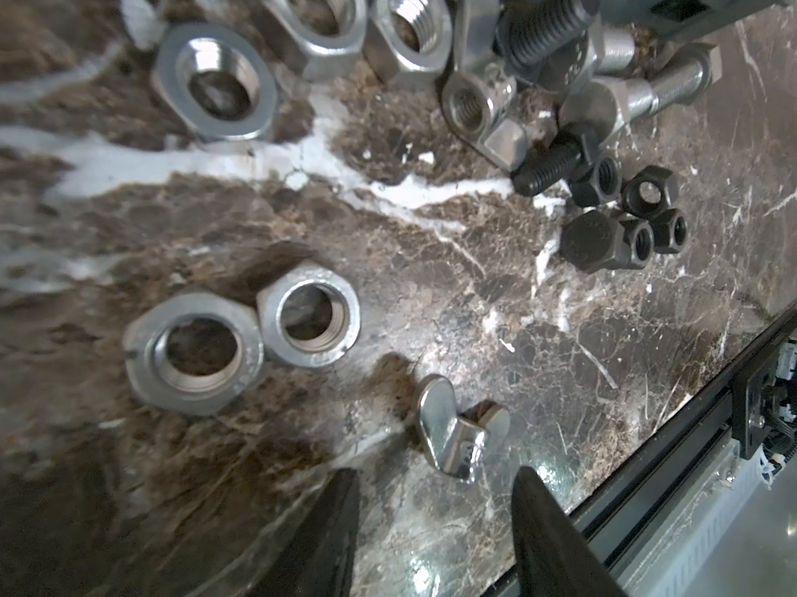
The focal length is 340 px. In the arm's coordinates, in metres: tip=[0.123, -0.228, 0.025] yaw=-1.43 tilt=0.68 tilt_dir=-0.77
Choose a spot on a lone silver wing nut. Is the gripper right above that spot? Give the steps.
Lone silver wing nut: pixel (458, 440)
Going straight down, the gripper lands at: (396, 456)
Offset right in the picture ≈ 0.014 m
Offset up in the picture ≈ 0.008 m
Picture right, in the arm's axes = (cos(yaw), sin(yaw)) = (cos(-1.43), sin(-1.43)) = (0.140, -0.990)
Picture up, in the arm's axes = (-sin(yaw), cos(yaw)) = (0.990, 0.140)
Move = offset right × picture right + offset up × picture up = 0.014 × (0.140, -0.990) + 0.008 × (0.990, 0.140) = (0.010, -0.013) m
Target = tip + move = (0.123, -0.228) + (0.010, -0.013) = (0.133, -0.241) m
Length of the move = √(0.010² + (-0.013)²) = 0.016 m
Lined up (within 0.02 m)? 0.016 < 0.02, so yes
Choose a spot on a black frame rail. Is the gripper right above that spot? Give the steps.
Black frame rail: pixel (709, 404)
Going straight down, the gripper lands at: (396, 456)
Offset right in the picture ≈ 0.261 m
Offset up in the picture ≈ -0.036 m (measured in the arm's xy plane; from this camera angle, the point appears above the landing spot)
Picture right, in the arm's axes = (cos(yaw), sin(yaw)) = (cos(-1.43), sin(-1.43)) = (0.140, -0.990)
Picture up, in the arm's axes = (-sin(yaw), cos(yaw)) = (0.990, 0.140)
Move = offset right × picture right + offset up × picture up = 0.261 × (0.140, -0.990) + (-0.036) × (0.990, 0.140) = (0.001, -0.263) m
Target = tip + move = (0.123, -0.228) + (0.001, -0.263) = (0.124, -0.491) m
Length of the move = √(0.001² + (-0.263)²) = 0.263 m
Lined up (within 0.02 m)? 0.263 ≥ 0.02, so no
